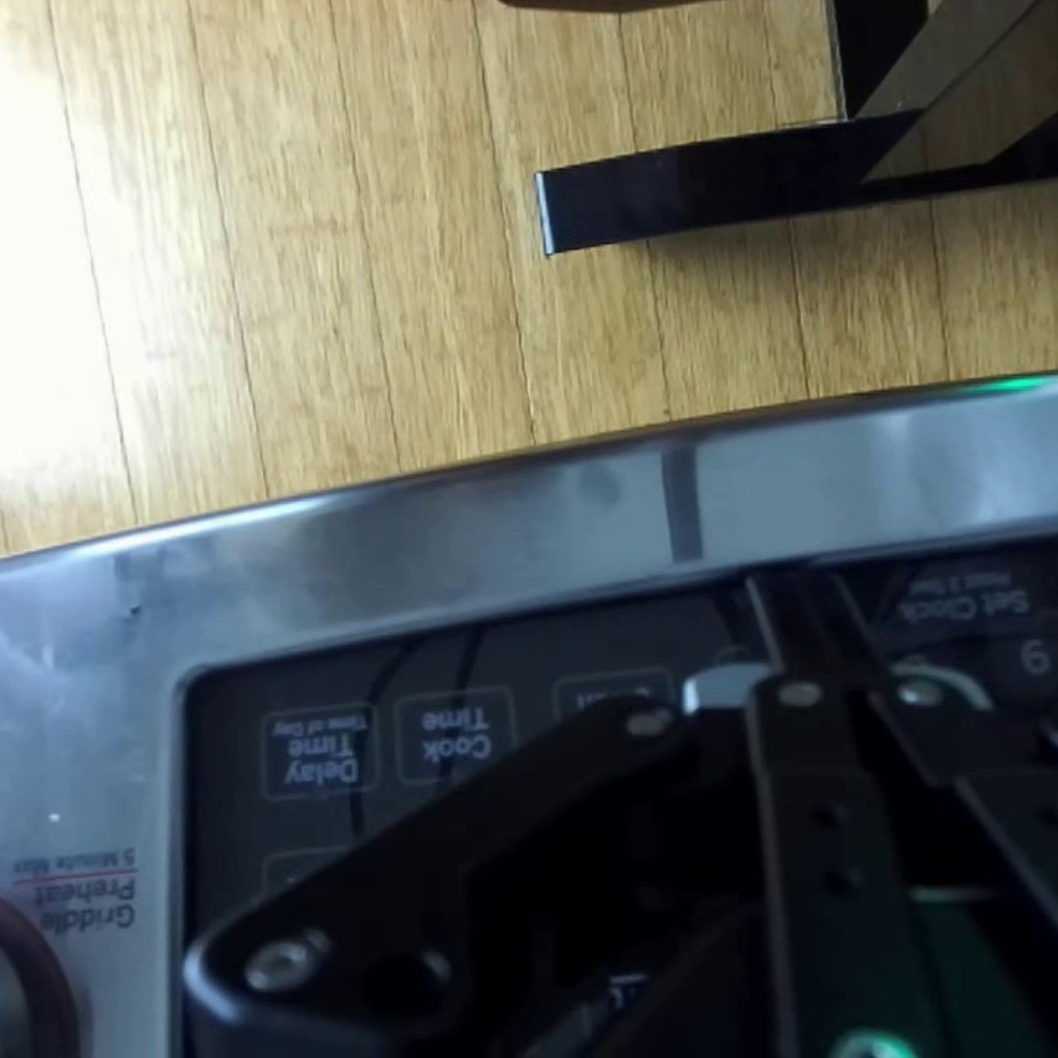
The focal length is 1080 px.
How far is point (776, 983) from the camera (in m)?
0.076
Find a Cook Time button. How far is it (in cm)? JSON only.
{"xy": [457, 725], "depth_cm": 17.6}
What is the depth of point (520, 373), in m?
1.067
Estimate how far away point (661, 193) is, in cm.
97.4
